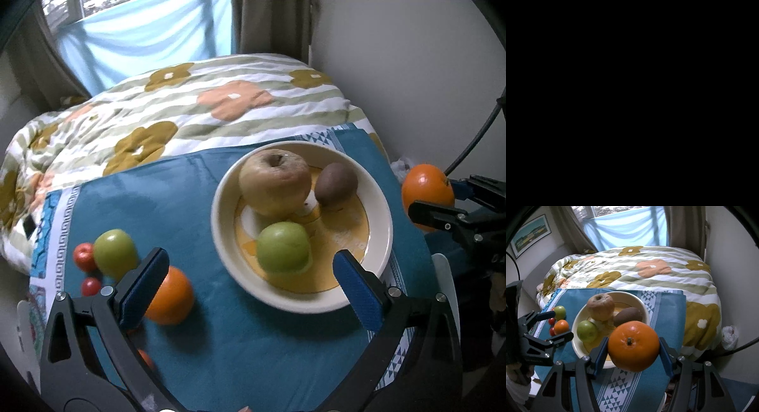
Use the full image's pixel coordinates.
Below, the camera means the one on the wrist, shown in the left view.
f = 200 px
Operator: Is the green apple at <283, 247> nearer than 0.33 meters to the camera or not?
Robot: yes
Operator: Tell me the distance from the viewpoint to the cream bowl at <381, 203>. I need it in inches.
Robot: ~7.6 inches
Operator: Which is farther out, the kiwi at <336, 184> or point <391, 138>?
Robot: point <391, 138>
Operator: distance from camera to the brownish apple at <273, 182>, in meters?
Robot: ~0.168 meters
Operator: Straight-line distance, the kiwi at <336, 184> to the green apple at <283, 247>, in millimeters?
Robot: ~98 millimeters
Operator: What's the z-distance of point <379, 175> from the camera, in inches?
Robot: ~9.7 inches
